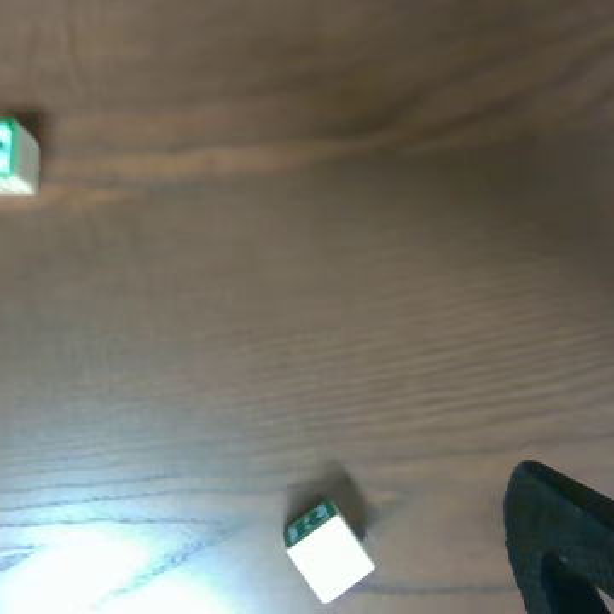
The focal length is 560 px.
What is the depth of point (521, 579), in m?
0.088
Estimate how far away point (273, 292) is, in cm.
29.7
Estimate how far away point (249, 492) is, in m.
0.290
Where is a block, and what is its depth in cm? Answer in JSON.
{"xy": [331, 561], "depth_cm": 25.6}
